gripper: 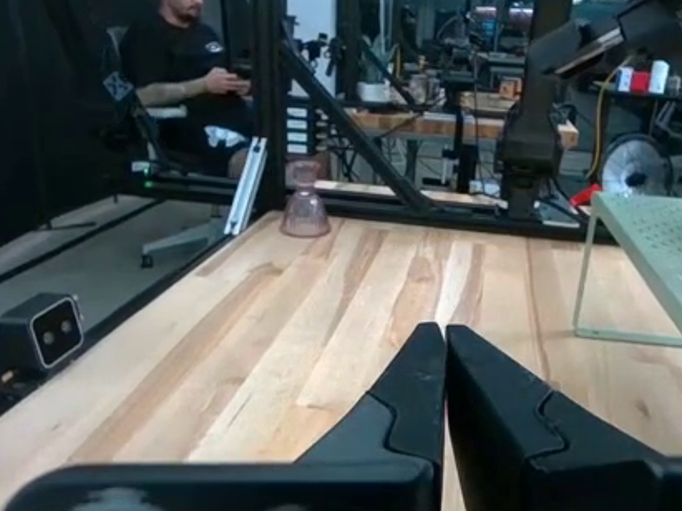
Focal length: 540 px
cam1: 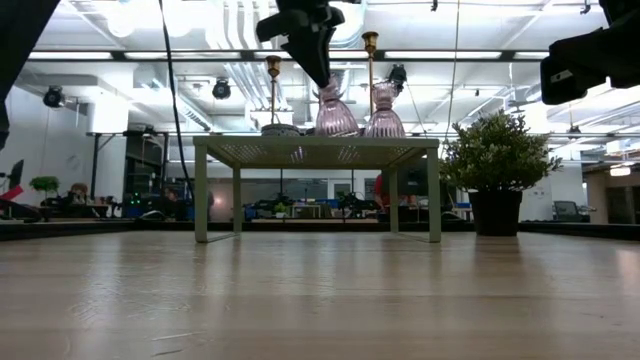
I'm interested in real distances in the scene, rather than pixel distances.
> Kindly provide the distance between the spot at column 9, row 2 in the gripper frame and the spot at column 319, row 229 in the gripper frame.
264.8 centimeters
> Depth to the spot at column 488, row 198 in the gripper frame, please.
81.6 centimeters
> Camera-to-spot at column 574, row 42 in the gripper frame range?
32.8 centimeters
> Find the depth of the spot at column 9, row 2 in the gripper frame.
262.0 centimeters
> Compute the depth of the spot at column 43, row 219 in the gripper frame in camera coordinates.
301.7 centimeters
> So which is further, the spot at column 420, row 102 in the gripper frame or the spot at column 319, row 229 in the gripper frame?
The spot at column 420, row 102 in the gripper frame
